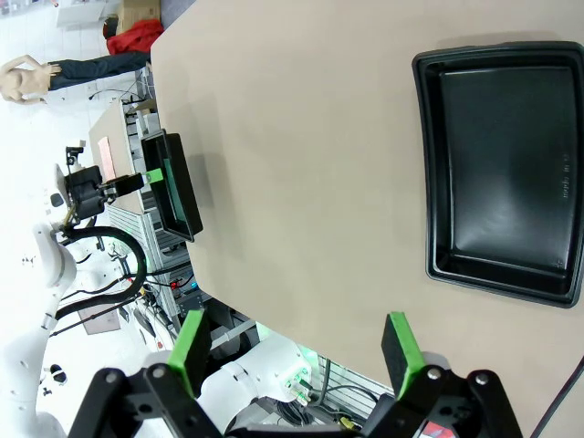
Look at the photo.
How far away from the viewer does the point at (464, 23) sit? 20.1 centimeters
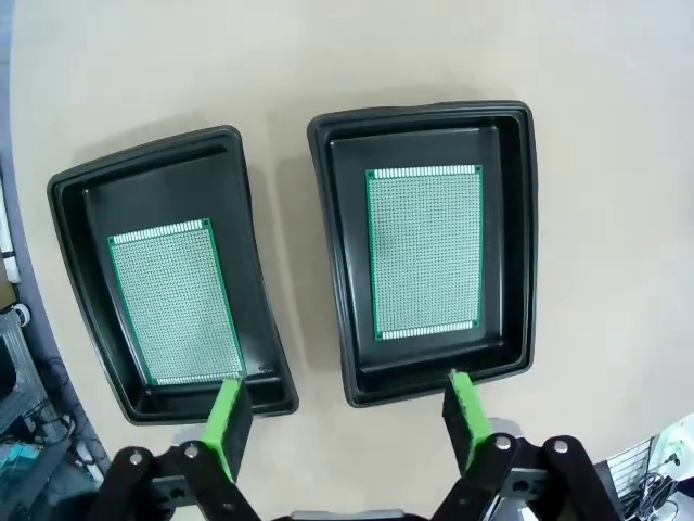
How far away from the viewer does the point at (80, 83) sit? 19.5 centimeters
